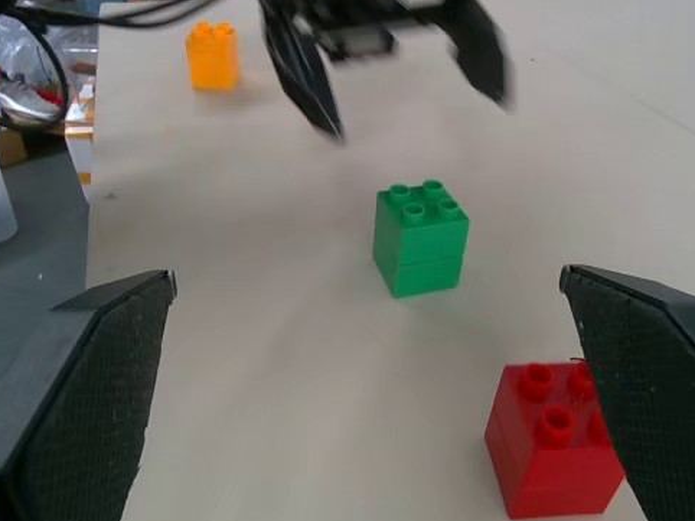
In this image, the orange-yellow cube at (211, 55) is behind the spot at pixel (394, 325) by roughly 6.4 inches.
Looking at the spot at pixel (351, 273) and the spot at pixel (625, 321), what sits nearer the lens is the spot at pixel (625, 321).
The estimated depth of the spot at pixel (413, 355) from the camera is 8.8 inches.
